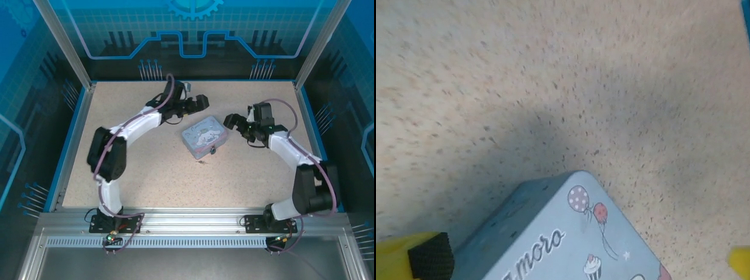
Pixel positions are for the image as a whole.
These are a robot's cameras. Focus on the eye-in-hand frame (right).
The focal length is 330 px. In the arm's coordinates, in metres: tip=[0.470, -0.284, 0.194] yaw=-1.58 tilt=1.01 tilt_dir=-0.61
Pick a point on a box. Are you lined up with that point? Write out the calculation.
Box: at (557, 266)
Spot straight below the gripper: (435, 237)
Offset right in the picture: about 0.048 m
Offset up in the picture: about -0.014 m
Picture right, in the arm's axes = (cos(yaw), sin(yaw)) = (cos(-1.58), sin(-1.58)) = (-0.009, -1.000)
Picture up, in the arm's axes = (-sin(yaw), cos(yaw)) = (1.000, -0.009)
Move = offset right * picture right + offset up * picture up = 0.048 * (-0.009, -1.000) + (-0.014) * (1.000, -0.009) = (-0.014, -0.048) m
Goal = tip + move = (0.470, -0.284) + (-0.014, -0.048) = (0.456, -0.332) m
Distance to move = sqrt((-0.014)^2 + (-0.048)^2) = 0.050 m
Lined up (within 0.02 m)? 0.050 >= 0.02, so no
